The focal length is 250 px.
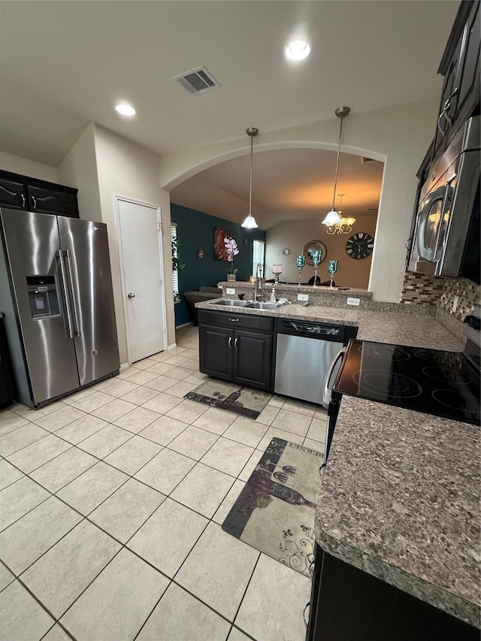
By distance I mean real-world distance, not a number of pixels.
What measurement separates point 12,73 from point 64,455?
292 centimetres

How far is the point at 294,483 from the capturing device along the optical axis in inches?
64.2

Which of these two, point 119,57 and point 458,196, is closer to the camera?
point 458,196

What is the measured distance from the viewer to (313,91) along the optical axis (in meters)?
2.05

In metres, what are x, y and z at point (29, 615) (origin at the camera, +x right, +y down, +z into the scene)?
(-0.85, 1.19, 1.03)

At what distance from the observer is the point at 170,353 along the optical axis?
3893 millimetres

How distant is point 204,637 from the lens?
0.98m

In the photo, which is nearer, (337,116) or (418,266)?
(418,266)

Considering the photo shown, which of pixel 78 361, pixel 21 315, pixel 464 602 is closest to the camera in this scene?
pixel 464 602

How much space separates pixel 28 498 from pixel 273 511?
56.9 inches

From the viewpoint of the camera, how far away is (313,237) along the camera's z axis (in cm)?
858

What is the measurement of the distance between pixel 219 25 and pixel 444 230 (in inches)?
71.4

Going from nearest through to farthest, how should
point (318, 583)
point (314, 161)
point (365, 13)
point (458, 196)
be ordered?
point (318, 583), point (458, 196), point (365, 13), point (314, 161)

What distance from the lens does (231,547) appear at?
1272mm

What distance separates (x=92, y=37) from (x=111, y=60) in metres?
0.17

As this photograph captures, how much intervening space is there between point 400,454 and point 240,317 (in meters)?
2.02

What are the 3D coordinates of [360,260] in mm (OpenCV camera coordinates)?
(3831, -1922, 8133)

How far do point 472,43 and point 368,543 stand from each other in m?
1.57

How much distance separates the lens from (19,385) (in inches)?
94.8

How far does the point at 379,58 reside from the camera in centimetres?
171

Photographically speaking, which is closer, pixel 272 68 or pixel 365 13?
pixel 365 13

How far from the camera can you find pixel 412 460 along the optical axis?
2.03 feet

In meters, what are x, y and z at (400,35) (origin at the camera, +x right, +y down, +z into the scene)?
(0.97, -1.73, 1.55)
